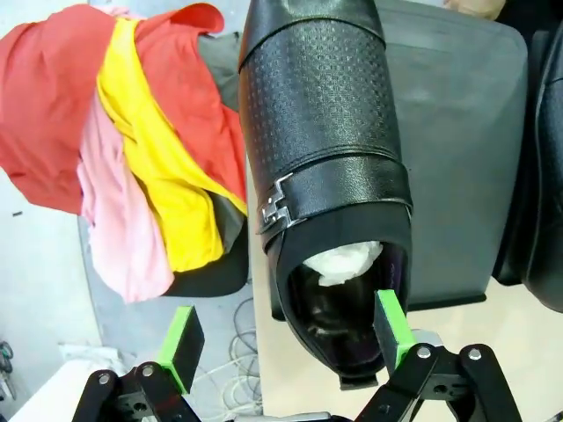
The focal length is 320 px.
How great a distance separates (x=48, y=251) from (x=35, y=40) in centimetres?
125.7

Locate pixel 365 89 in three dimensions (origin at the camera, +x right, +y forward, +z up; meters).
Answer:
(0.040, 0.143, 0.062)

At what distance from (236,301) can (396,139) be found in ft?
3.82

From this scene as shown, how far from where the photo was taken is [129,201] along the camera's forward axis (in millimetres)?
674

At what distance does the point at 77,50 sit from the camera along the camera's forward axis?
0.38m

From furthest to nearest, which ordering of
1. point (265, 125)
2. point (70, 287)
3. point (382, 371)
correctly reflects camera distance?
1. point (70, 287)
2. point (382, 371)
3. point (265, 125)

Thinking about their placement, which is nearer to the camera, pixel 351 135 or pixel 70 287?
pixel 351 135

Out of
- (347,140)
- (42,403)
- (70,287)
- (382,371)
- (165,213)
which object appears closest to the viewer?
(347,140)

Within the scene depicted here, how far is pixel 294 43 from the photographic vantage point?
0.472 ft

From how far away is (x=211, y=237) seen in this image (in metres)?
0.77

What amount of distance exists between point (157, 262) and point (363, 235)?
0.73 m

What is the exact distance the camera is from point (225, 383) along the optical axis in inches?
50.59

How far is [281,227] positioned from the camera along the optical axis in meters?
0.15

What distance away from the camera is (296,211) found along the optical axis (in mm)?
142

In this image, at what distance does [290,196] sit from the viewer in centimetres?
14.5

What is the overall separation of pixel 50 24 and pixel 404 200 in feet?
2.01

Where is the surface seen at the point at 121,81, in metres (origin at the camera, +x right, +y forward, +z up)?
(-0.258, 0.433, 0.216)

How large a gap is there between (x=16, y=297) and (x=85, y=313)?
55.3cm

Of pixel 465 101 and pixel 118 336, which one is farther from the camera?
pixel 118 336

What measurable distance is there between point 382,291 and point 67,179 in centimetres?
65.0

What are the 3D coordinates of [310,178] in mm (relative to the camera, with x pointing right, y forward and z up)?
(12, 139, 16)

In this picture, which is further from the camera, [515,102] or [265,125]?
[515,102]

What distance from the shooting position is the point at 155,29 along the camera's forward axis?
1.330 feet
